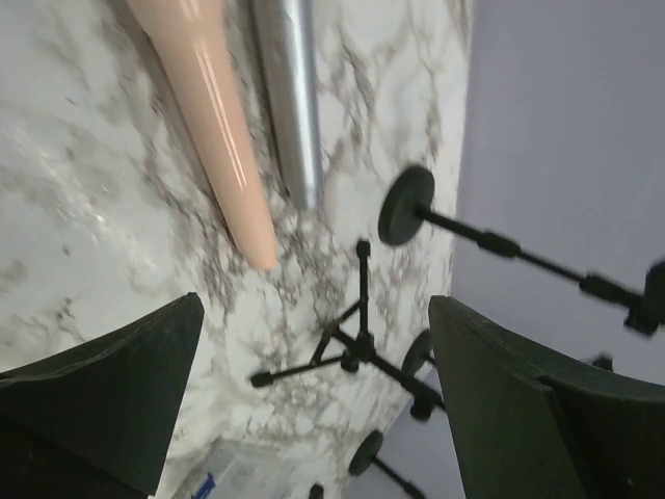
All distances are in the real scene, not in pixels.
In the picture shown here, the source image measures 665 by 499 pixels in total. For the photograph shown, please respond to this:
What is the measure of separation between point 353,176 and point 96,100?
0.823 ft

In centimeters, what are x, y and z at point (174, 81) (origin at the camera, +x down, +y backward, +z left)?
(-9.4, -21.9, 8.7)

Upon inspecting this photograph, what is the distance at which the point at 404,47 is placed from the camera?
38.7 centimetres

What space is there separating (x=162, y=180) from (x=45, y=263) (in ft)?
0.26

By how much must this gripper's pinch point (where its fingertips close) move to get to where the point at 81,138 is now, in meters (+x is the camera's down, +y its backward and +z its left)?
(-0.078, -0.058, 0.124)

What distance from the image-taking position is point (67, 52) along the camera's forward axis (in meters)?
0.19

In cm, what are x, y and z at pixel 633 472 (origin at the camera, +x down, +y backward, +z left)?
(2.9, -5.4, -4.0)

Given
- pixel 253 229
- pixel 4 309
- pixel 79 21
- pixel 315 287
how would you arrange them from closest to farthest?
1. pixel 79 21
2. pixel 4 309
3. pixel 253 229
4. pixel 315 287

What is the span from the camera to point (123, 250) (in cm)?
25.1

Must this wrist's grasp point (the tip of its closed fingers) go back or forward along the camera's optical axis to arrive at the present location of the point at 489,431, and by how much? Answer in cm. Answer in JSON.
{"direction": "back", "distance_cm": 5.5}

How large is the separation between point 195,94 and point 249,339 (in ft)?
0.79

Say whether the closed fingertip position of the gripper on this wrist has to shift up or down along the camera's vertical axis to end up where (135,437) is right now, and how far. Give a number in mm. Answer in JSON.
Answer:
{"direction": "down", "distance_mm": 26}

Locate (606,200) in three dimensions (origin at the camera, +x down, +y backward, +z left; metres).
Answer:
(-0.071, -0.523, -0.352)

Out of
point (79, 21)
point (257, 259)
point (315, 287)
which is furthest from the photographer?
point (315, 287)

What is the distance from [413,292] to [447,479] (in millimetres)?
519

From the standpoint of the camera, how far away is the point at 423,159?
517 millimetres

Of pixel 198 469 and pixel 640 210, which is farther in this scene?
pixel 640 210

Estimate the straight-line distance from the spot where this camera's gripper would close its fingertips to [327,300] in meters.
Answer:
0.33

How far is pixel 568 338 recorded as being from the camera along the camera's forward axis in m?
0.76

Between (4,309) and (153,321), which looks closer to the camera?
(153,321)

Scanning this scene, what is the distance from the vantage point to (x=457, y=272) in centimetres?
83.4

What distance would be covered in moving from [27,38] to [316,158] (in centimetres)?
18.1

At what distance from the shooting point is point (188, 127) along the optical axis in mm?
243

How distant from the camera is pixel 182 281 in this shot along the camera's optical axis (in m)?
0.30

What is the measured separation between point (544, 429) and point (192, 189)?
0.25 meters

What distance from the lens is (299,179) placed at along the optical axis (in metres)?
0.32
